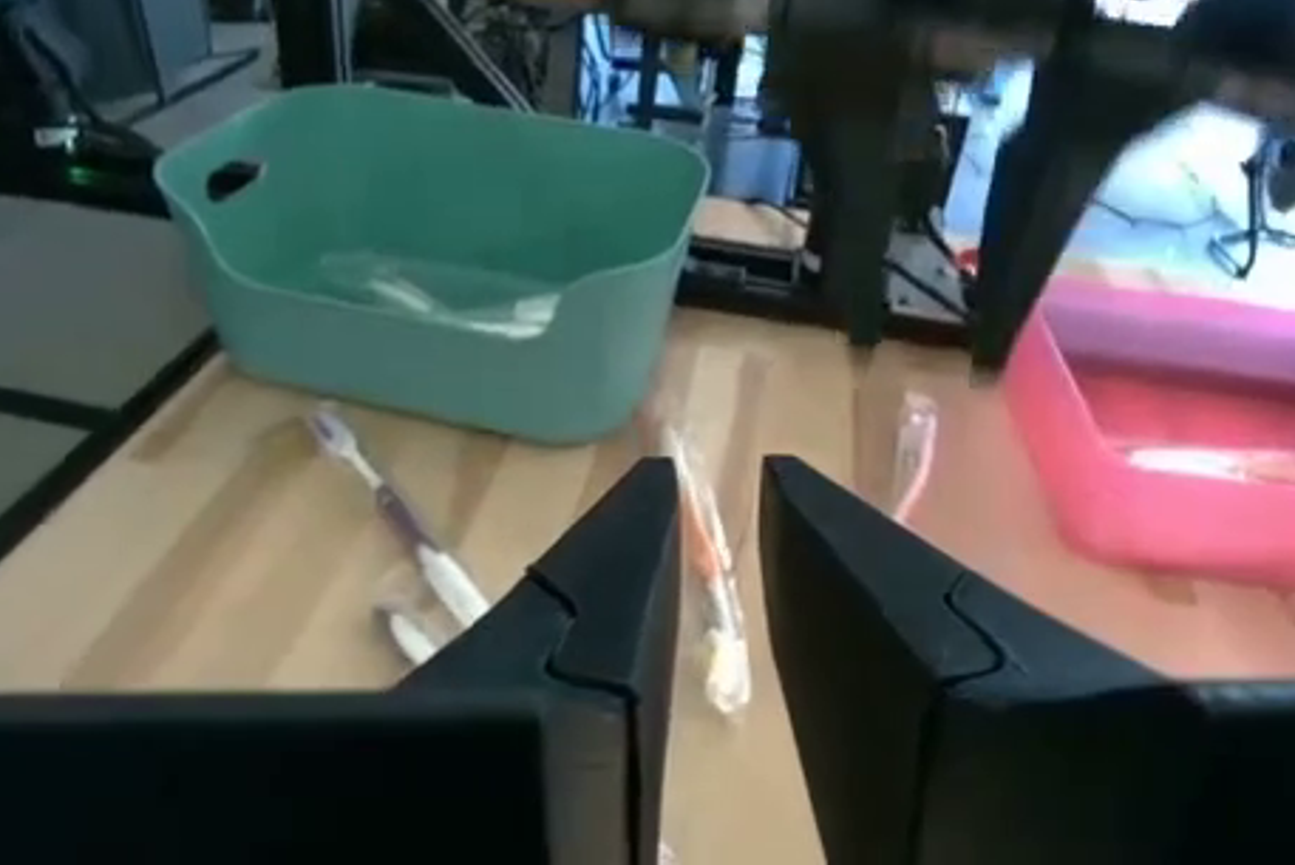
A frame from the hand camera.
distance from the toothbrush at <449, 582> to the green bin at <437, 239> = 284 mm.
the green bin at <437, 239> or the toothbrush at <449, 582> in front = The toothbrush.
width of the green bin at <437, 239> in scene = 254 mm.
